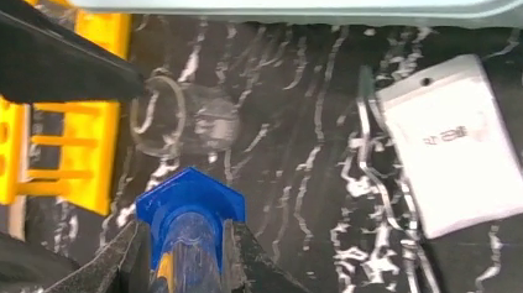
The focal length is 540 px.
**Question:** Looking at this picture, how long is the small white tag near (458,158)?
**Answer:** Approx. 9.4cm.

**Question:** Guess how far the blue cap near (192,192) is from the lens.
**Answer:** Approx. 24.9cm.

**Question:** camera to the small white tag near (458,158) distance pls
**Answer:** Approx. 30.7cm.

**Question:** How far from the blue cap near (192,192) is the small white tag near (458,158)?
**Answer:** Approx. 16.2cm.

